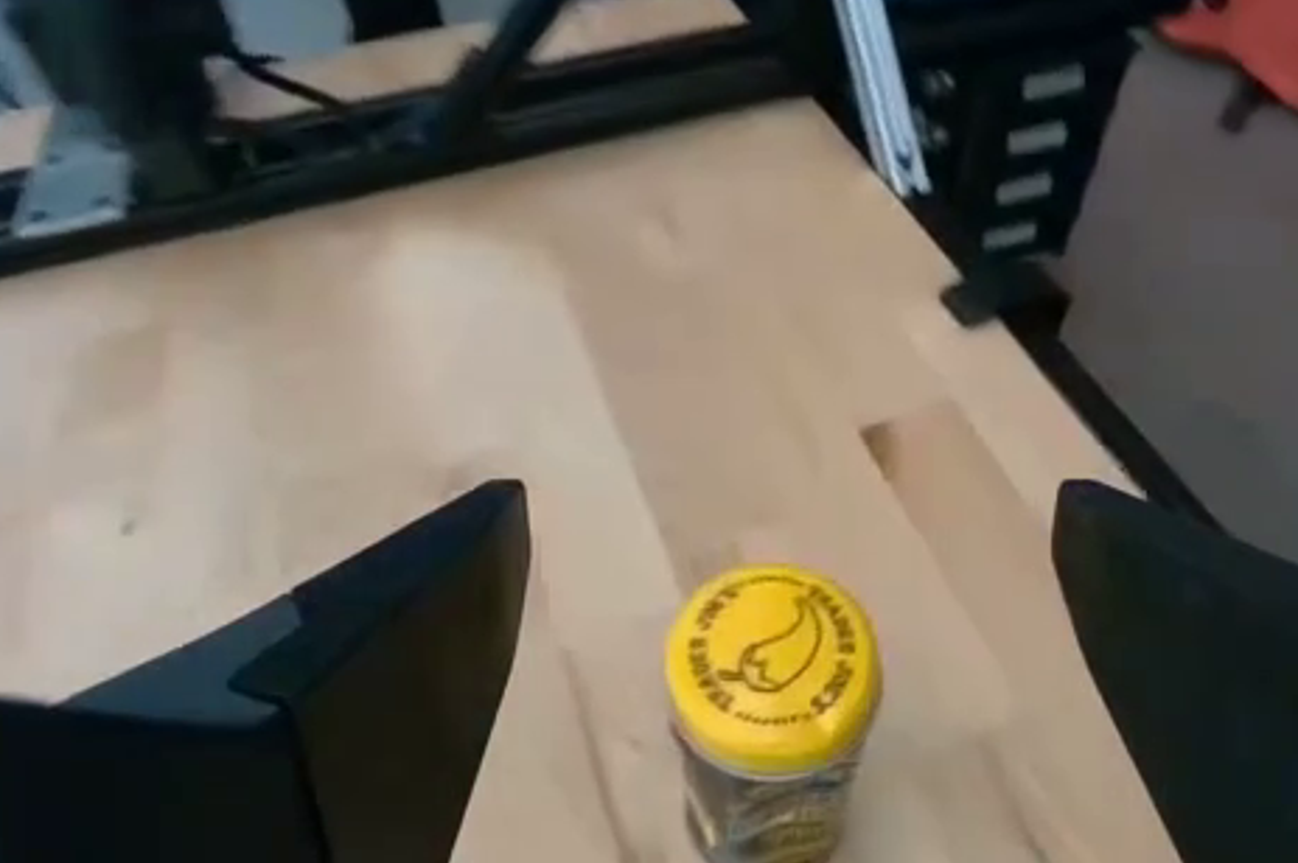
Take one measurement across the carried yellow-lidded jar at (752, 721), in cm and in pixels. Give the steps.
Real size ≈ 4.5 cm
Edges: (677, 733), (880, 702)
Size in the image = √((880 − 677)² + (733 − 702)²) = 205 px
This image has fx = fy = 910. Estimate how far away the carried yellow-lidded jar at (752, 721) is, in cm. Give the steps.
Depth = focal length × real size / size in the image = 910 × 4.5 / 205 = 20.0 cm
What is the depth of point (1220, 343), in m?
1.41
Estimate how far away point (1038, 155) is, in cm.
62.3
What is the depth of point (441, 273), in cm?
45.7
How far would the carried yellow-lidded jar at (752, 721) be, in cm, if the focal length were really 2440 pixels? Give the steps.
Depth = focal length × real size / size in the image = 2440 × 4.5 / 205 = 53.6 cm
